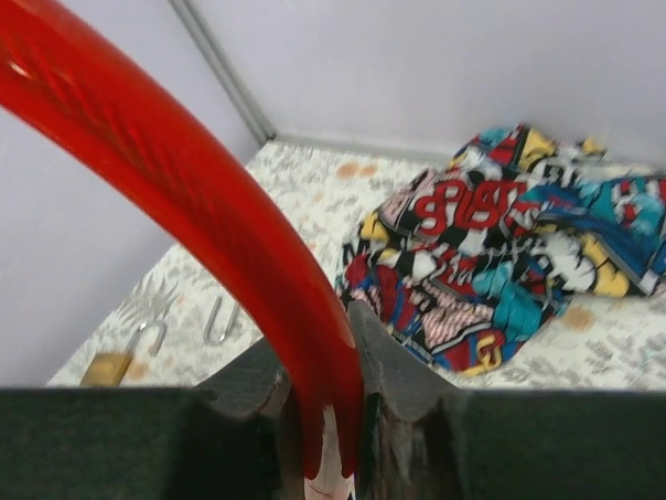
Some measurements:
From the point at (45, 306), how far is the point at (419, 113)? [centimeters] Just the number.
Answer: 65.6
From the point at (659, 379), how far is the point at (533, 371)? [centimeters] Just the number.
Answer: 10.2
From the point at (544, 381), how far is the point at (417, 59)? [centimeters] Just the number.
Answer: 42.1
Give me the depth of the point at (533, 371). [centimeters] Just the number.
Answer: 45.2
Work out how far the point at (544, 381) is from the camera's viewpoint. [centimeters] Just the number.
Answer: 44.2
